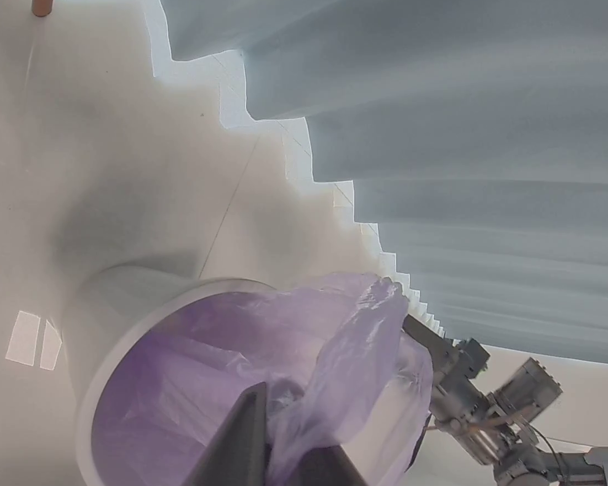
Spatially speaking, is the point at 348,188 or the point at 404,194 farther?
the point at 348,188

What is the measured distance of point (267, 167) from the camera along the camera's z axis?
1.881 feet

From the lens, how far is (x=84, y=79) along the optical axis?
0.28 meters

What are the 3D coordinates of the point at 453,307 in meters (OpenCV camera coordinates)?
(0.702, 0.300, 1.261)

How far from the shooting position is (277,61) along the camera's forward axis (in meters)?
0.36

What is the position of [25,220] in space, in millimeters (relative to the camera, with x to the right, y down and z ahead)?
(-328, -26, 242)

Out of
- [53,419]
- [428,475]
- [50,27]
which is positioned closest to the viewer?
[50,27]

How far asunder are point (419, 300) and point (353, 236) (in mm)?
673

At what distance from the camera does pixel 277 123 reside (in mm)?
588

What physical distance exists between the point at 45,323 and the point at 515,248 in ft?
3.10

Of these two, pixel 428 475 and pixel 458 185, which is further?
pixel 428 475

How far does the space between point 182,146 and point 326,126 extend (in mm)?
270

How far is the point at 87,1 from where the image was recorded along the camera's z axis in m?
0.25

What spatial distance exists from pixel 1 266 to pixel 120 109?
0.26m

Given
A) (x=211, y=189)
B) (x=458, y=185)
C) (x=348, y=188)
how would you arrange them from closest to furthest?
1. (x=211, y=189)
2. (x=458, y=185)
3. (x=348, y=188)

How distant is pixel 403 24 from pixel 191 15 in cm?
24.4

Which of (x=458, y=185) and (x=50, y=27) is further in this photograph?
(x=458, y=185)

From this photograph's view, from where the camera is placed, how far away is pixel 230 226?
0.51 metres

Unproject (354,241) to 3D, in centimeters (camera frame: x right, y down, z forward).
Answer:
(15.9, -0.4, 89.9)

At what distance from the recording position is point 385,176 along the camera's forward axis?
0.51 meters

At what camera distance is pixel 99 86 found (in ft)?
0.97

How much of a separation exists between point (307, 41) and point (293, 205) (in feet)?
1.22

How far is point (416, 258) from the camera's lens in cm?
91.3
